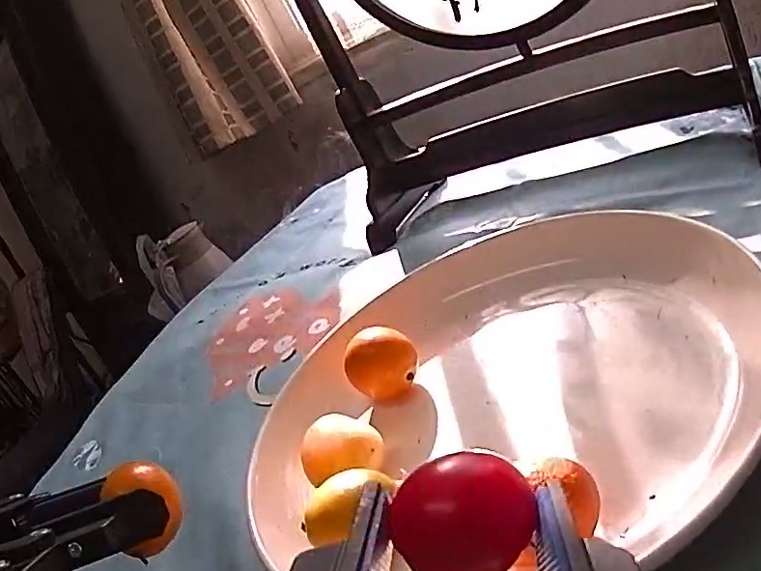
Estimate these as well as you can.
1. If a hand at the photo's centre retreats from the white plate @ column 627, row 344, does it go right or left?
left
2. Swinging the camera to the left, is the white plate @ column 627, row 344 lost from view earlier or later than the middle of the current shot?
earlier
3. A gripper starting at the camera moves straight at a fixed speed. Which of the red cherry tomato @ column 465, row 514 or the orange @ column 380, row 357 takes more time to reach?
the orange
